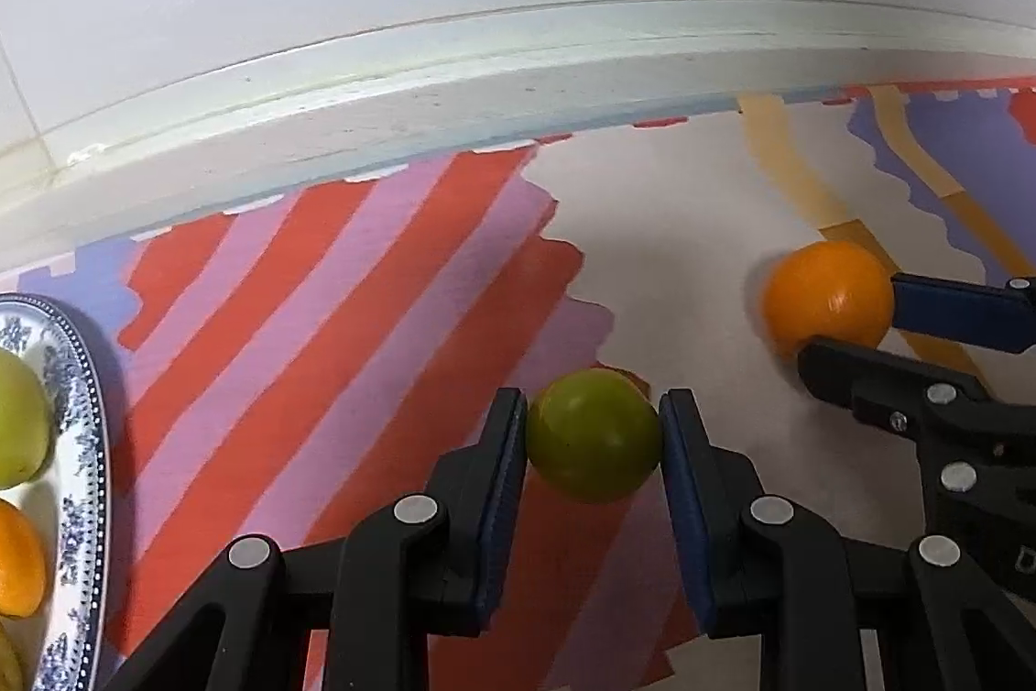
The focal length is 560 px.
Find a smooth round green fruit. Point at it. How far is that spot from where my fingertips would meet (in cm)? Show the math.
Where the fingertips would meet: pixel (591, 409), depth ~ 13.1 cm
Smooth round green fruit: pixel (591, 427), depth ~ 10.4 cm
Forward = object depth - fingertip depth = 10.4 - 13.1 = -2.7 cm
Right of the fingertips ~ 0.0 cm
Down from the fingertips ~ -0.3 cm
Straight-line distance = sqrt(forward**2 + right**2 + down**2) = sqrt((-2.7)**2 + 0.0**2 + (-0.3)**2) = 2.7 cm
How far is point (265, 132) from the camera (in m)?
0.180
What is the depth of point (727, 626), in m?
0.064
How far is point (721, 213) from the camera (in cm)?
21.6
